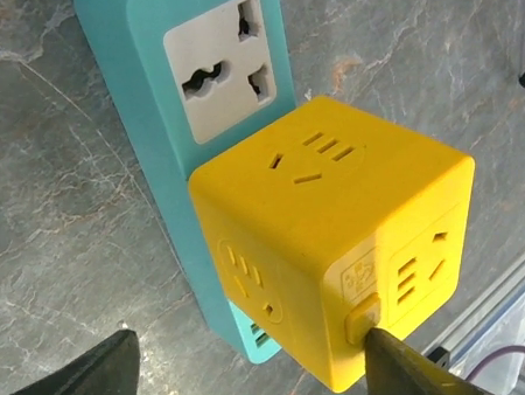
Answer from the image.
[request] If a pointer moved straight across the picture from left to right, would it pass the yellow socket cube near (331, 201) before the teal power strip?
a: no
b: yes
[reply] a: no
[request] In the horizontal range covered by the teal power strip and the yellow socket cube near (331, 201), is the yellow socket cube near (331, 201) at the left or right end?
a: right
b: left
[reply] a: right
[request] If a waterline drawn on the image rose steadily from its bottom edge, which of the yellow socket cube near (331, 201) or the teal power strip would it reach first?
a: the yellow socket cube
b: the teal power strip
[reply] a: the yellow socket cube
